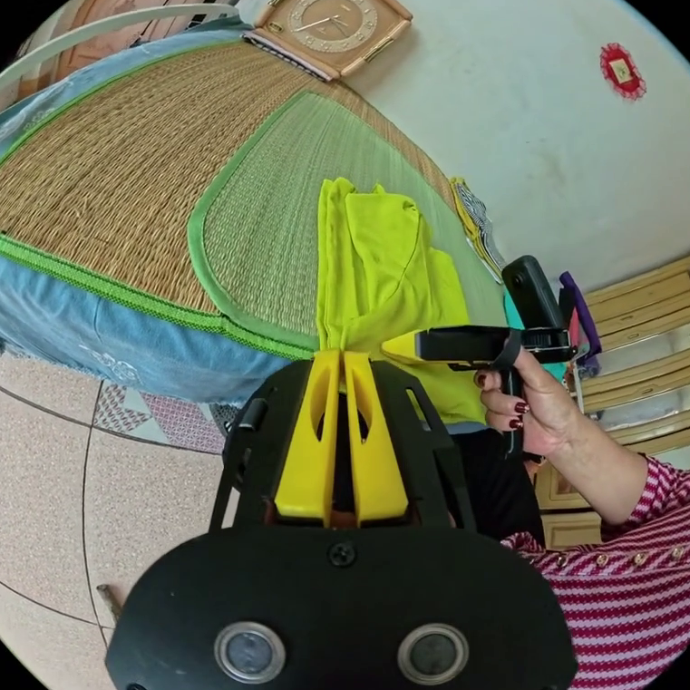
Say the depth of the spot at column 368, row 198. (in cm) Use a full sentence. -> The estimated depth of the spot at column 368, row 198 from the camera is 41 cm.
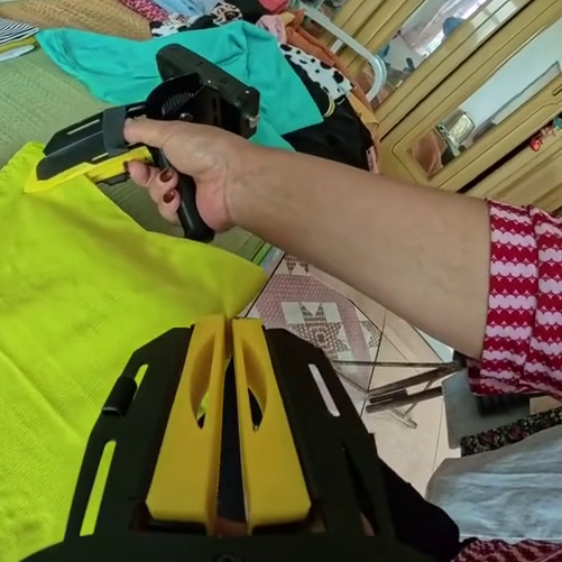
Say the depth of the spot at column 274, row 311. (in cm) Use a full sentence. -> The estimated depth of the spot at column 274, row 311 from the camera is 117 cm.
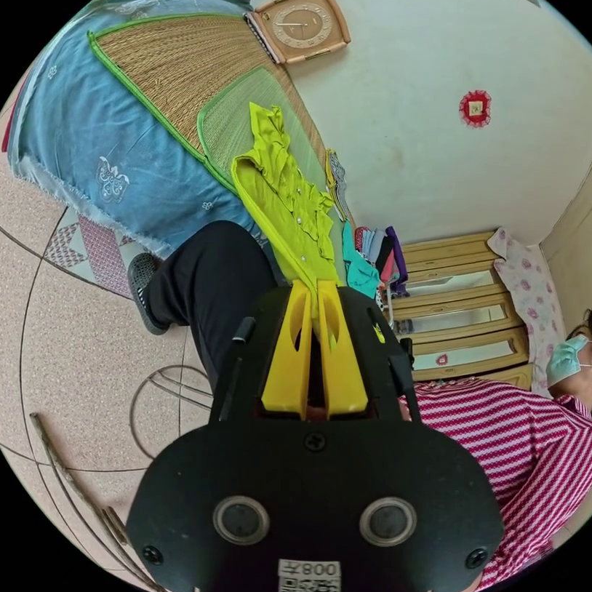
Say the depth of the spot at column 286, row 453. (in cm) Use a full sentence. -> The estimated depth of the spot at column 286, row 453 from the camera is 5 cm.
